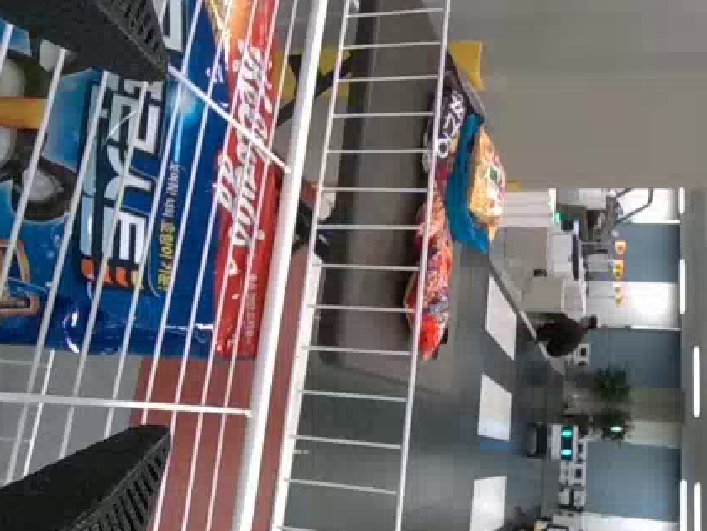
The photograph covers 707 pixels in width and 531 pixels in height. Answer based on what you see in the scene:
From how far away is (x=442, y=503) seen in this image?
4620 mm

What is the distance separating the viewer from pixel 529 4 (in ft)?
5.241

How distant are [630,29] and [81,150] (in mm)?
1457

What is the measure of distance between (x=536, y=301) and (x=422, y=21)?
6.355 m

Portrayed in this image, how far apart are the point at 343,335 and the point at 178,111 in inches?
25.43

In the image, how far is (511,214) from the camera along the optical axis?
2.442 metres

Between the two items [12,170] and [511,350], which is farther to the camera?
[511,350]

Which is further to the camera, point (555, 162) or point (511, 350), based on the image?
point (511, 350)

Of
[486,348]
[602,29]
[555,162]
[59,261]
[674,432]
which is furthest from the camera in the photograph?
[674,432]

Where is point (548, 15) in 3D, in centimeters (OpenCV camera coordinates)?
(47.9, -61.8, 157.4)

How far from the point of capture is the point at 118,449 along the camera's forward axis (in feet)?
0.504

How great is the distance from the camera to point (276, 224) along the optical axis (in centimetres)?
45.2

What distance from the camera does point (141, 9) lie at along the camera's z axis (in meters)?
0.141

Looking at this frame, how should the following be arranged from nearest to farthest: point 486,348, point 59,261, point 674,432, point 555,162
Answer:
point 59,261
point 555,162
point 486,348
point 674,432

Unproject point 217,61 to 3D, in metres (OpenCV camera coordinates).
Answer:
(-0.079, -0.121, 0.400)

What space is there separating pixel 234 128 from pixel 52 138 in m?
0.099

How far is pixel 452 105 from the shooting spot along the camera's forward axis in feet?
4.493

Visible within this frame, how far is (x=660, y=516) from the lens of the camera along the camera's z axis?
8212mm

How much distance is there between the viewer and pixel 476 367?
550.9 centimetres

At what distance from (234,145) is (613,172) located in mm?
1837

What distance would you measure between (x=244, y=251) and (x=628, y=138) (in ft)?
5.412

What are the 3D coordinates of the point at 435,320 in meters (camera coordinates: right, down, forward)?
(0.155, 0.102, 1.231)

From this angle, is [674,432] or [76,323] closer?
[76,323]
